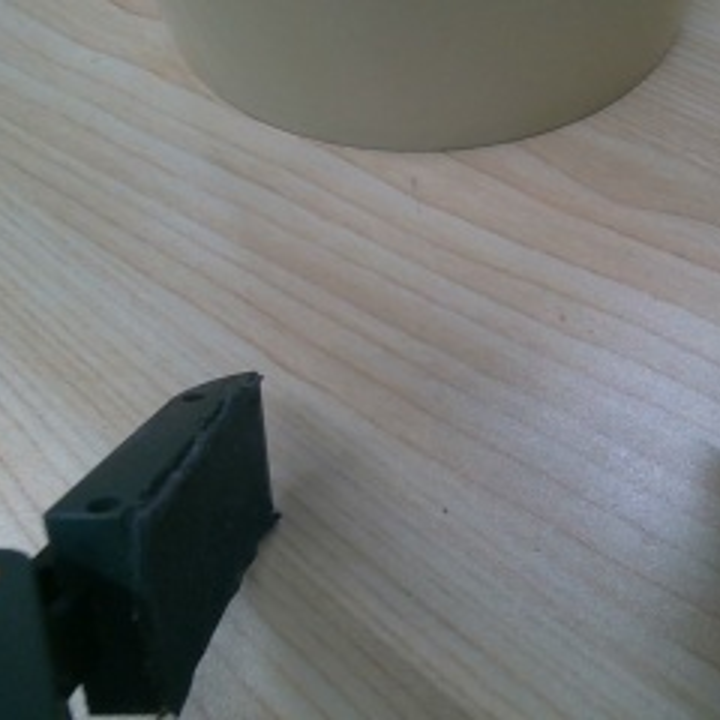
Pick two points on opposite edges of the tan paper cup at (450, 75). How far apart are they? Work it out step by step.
Real size: about 10.0 cm
Edge pixels: (199, 75), (646, 75)
Size in pixels = 646 - 199 = 447 px
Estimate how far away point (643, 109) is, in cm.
14.5
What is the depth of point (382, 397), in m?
0.11
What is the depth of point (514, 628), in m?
0.09
